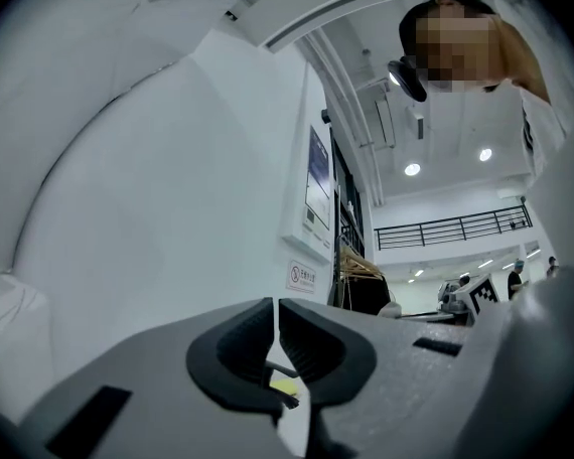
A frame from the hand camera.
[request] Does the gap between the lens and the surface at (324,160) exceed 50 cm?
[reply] Yes.
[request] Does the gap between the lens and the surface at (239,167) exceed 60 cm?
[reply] No.
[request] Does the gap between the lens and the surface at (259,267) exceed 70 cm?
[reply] No.
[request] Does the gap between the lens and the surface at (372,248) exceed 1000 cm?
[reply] No.
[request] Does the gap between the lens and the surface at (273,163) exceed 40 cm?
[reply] Yes.
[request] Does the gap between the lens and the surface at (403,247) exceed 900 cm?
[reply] No.
